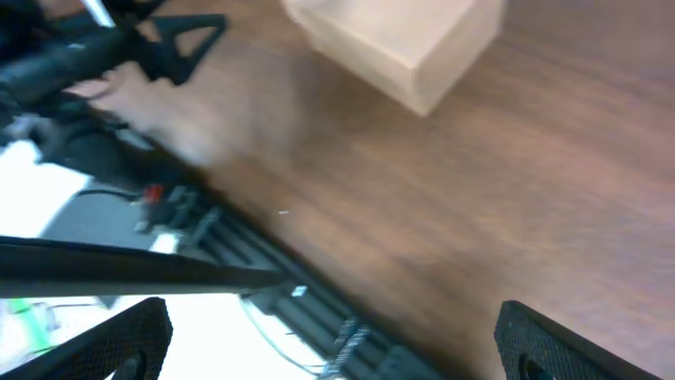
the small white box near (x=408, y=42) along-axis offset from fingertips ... 27.1 cm
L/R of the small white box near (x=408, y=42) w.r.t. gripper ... right
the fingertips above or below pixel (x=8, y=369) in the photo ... above
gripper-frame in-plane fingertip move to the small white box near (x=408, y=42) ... right 6.7 cm, up 6.3 cm
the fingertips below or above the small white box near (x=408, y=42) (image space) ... below
